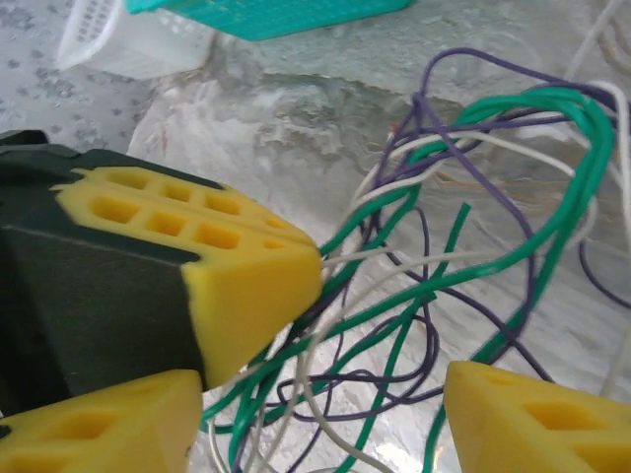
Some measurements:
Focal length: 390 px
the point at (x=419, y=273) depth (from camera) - 201 millimeters
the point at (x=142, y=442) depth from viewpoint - 63 millimeters
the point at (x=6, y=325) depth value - 81 millimeters
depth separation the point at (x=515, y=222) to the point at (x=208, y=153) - 206 millimeters
